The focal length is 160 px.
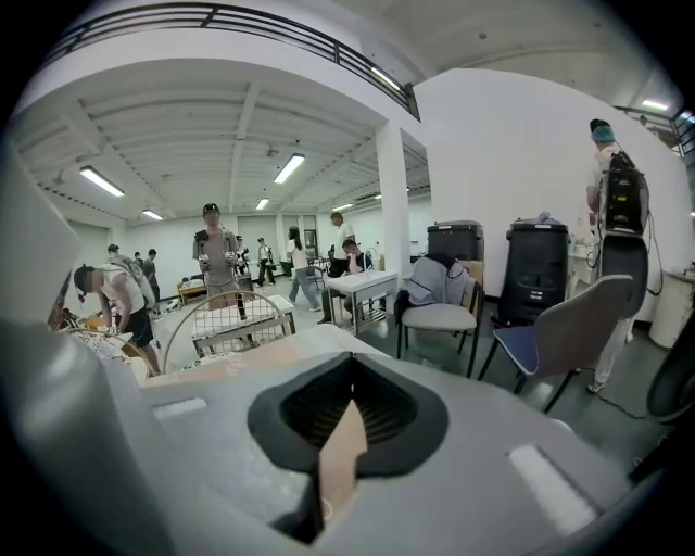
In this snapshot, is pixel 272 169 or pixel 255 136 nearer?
pixel 255 136

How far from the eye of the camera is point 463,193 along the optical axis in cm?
179.4

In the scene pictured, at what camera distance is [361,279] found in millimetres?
1689

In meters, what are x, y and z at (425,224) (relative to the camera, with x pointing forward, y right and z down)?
(4.752, 2.410, -1.501)

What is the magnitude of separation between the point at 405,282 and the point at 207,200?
5.321m

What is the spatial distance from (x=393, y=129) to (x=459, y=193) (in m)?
1.194

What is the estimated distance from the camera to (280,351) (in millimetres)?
368

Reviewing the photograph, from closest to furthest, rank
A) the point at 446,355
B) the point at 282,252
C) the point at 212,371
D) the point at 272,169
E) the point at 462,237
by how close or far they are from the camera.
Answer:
the point at 212,371
the point at 446,355
the point at 462,237
the point at 272,169
the point at 282,252

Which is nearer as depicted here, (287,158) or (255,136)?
(255,136)

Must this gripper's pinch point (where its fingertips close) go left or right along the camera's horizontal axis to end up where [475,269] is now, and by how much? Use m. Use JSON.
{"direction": "right", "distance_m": 1.077}

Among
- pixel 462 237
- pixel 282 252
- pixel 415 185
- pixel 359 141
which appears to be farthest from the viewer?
pixel 282 252

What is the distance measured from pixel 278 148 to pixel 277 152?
0.523 metres

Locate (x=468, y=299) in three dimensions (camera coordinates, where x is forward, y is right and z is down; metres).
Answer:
(0.910, 0.777, 0.178)

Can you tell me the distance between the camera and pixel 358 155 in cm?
251.3

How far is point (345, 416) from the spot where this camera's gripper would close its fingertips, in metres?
0.191

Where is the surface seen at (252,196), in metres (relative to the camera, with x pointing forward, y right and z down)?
(4.089, -2.800, -2.208)

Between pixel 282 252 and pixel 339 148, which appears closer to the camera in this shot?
pixel 339 148

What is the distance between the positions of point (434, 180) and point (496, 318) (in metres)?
1.987

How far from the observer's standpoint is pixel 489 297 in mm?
1779

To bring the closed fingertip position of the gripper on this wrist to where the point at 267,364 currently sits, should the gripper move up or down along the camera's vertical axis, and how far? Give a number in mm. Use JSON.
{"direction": "down", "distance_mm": 158}

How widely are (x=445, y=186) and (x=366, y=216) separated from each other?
3.749 metres

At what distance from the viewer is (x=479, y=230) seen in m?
1.340

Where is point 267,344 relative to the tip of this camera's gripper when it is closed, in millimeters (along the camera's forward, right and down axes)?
(285, -212, 144)

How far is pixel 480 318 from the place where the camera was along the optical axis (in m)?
0.743

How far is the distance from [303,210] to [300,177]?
64.34 inches

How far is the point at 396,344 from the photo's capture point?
1.383m

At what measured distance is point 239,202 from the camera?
13.752 ft
